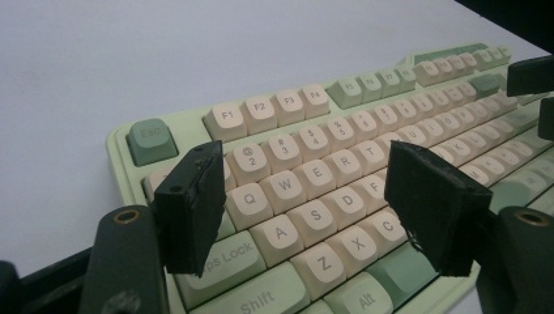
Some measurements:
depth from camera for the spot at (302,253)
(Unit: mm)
115 millimetres.
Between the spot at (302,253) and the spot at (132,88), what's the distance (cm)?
16.7 centimetres.
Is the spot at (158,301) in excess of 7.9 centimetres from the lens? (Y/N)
N.
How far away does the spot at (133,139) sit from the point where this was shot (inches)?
4.9 inches.
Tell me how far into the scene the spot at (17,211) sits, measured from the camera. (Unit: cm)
13.3 centimetres.
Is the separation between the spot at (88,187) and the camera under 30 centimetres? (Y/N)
Y.
